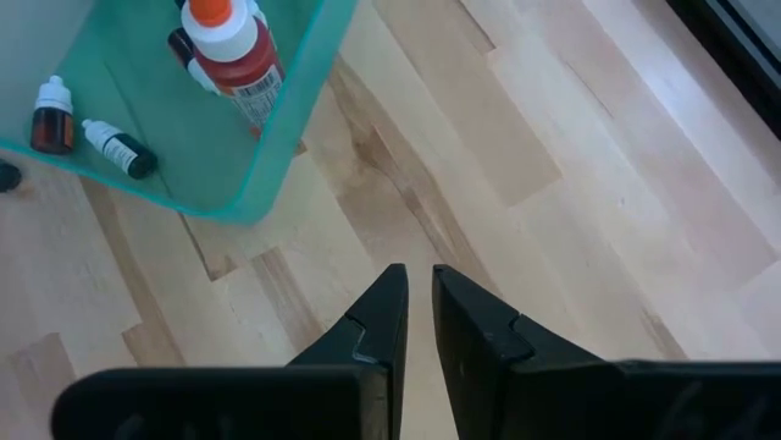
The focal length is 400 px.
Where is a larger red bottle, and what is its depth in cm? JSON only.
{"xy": [237, 56], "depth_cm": 16.8}
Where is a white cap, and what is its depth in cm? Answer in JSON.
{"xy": [53, 92], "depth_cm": 23.8}
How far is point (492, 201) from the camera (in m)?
0.248
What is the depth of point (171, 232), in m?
0.240
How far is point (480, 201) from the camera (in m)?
0.248
